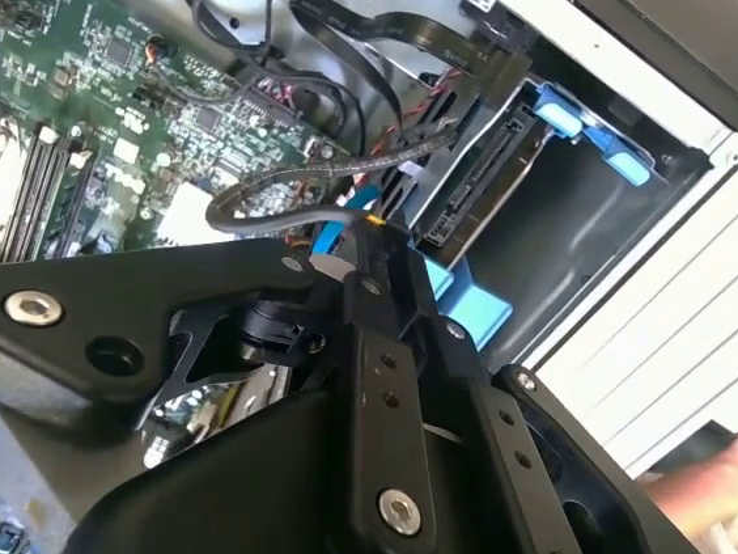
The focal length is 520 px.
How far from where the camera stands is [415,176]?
0.240m

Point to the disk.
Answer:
(484,186)

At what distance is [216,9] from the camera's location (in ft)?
0.965

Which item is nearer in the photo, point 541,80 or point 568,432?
point 568,432

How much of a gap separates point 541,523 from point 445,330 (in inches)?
2.17

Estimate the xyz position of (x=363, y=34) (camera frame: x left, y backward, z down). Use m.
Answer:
(0.002, -0.160, -0.075)

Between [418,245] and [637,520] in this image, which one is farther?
[418,245]

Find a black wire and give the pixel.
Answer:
(289, 219)

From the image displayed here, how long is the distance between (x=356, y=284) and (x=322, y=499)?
0.054 m

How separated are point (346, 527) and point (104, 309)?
0.046m

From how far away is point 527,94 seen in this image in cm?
17.7

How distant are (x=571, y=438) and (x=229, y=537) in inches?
2.87

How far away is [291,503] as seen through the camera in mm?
68

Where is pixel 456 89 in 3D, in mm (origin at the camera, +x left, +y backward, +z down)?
(-37, -219, -79)

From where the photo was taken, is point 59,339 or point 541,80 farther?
point 541,80

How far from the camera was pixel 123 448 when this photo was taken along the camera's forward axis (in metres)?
0.069

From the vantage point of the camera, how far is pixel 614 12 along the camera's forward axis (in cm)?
14.8

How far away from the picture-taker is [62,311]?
0.071 m

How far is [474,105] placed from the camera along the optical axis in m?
0.200
